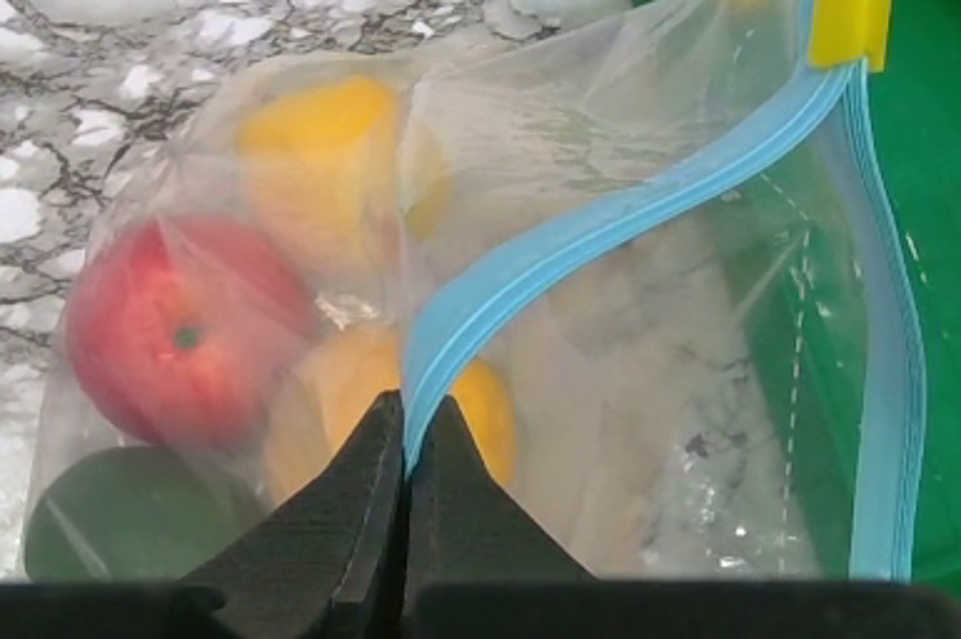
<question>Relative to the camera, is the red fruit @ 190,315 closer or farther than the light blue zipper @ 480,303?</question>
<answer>Farther.</answer>
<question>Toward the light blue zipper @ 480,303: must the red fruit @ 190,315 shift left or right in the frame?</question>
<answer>Right.</answer>
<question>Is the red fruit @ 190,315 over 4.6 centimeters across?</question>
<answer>Yes.</answer>
